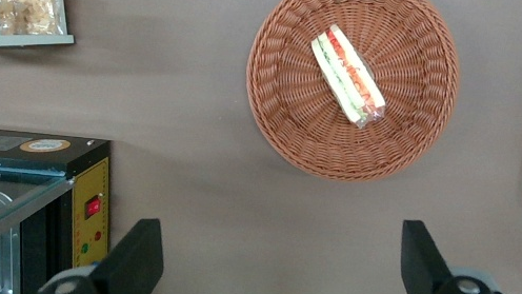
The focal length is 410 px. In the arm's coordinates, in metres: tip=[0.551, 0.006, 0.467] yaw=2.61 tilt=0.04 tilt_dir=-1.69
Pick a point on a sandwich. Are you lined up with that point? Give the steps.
Sandwich: pixel (346, 76)
Going straight down, the gripper lands at: (310, 91)
Gap right in the image: about 0.049 m
Gap up in the image: about 0.029 m
Image right, in the arm's axes = (cos(yaw), sin(yaw)) = (cos(2.61), sin(2.61)) = (-0.862, 0.507)
Image up, in the arm's axes = (-sin(yaw), cos(yaw)) = (-0.507, -0.862)
Move = gap right * image right + gap up * image up = 0.049 * (-0.862, 0.507) + 0.029 * (-0.507, -0.862) = (-0.057, 0.000) m
Goal = tip + move = (0.551, 0.006) + (-0.057, 0.000) = (0.494, 0.006) m
Distance to move = sqrt((-0.057)^2 + 0.000^2) = 0.057 m
Lined up (within 0.02 m)? 0.057 >= 0.02, so no
